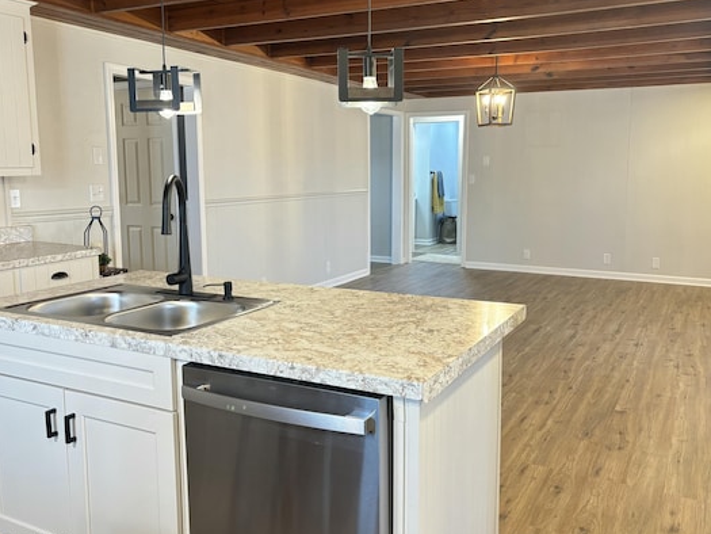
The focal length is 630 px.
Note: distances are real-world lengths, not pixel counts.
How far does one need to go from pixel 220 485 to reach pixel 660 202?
22.8 ft

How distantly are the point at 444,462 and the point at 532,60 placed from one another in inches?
205

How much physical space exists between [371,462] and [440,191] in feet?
31.5

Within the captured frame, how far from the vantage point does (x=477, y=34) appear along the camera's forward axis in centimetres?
473

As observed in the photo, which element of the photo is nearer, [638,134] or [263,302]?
[263,302]

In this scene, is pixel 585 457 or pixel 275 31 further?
pixel 275 31

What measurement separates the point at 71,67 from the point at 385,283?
13.7 feet

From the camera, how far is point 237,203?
18.5 ft

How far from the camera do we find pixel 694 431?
3.33 metres

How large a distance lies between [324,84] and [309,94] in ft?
1.13

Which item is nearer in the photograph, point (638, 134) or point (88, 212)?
point (88, 212)

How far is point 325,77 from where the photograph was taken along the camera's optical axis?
22.0ft

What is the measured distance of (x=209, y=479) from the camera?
5.98 feet

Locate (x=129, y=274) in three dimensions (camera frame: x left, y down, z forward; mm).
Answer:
(1023, 33, 2869)

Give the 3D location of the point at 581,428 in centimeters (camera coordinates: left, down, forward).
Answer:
(-122, 87, 340)

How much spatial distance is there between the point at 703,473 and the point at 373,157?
22.0 ft

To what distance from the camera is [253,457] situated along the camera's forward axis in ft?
5.63

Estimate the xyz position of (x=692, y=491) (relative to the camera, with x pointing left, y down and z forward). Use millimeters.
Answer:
(-1465, 972, 2744)

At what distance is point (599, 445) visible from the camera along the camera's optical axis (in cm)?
320

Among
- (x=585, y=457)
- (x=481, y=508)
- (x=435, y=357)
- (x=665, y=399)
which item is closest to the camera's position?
(x=435, y=357)

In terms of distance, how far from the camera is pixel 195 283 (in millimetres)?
2591

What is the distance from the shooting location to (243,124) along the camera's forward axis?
563 centimetres

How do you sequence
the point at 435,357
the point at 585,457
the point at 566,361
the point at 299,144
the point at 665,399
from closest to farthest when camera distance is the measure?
1. the point at 435,357
2. the point at 585,457
3. the point at 665,399
4. the point at 566,361
5. the point at 299,144
